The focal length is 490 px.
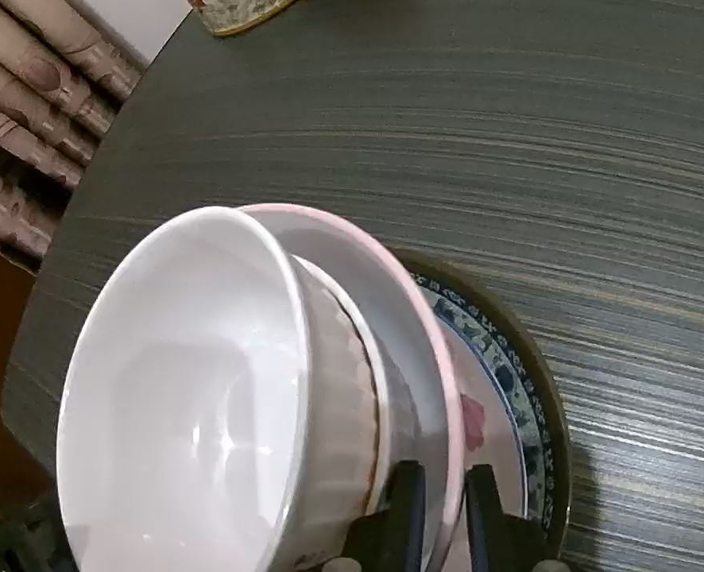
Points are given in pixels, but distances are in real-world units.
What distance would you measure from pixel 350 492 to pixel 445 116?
0.229 meters

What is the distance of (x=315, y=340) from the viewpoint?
0.099 m

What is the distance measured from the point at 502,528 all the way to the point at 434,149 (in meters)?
0.218

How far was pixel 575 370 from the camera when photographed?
182 mm

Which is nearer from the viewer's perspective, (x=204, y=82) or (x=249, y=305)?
(x=249, y=305)

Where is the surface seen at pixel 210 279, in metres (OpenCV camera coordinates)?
(-0.043, -0.003, 0.146)

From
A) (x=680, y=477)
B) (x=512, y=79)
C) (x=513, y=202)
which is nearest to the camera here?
(x=680, y=477)

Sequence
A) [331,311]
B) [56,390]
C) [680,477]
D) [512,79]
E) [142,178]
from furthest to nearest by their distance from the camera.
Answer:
1. [142,178]
2. [56,390]
3. [512,79]
4. [680,477]
5. [331,311]

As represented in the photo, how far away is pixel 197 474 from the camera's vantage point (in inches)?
6.26

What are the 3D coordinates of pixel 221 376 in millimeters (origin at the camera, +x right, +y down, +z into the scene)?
(-46, 30, 164)

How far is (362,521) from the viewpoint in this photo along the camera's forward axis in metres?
0.093

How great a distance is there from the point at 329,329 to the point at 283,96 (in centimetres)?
28.2

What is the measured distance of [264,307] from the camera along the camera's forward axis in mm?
148

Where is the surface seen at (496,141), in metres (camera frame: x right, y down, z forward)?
(0.074, -0.079, 0.248)

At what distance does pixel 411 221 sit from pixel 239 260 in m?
0.130

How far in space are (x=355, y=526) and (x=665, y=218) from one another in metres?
0.194

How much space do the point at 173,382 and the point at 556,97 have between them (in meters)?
0.239

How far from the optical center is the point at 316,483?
90 millimetres

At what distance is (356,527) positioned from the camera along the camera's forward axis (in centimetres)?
9.1

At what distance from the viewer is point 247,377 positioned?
0.160 meters

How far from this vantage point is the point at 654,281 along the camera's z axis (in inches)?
7.20

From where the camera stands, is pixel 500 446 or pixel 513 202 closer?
pixel 500 446
